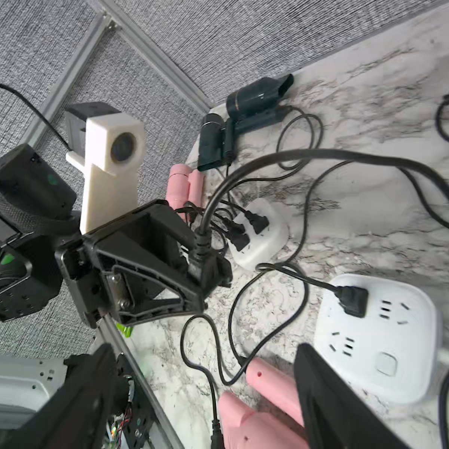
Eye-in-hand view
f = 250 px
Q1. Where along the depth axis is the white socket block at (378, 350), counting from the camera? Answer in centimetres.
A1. The camera is 23 centimetres from the white socket block at (378, 350).

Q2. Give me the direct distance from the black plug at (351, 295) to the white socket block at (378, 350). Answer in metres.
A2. It comes to 0.05 metres.

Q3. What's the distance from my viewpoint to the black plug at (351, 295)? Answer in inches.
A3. The camera is 10 inches from the black plug at (351, 295).

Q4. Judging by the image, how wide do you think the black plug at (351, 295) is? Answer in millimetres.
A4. It's about 26 millimetres across.

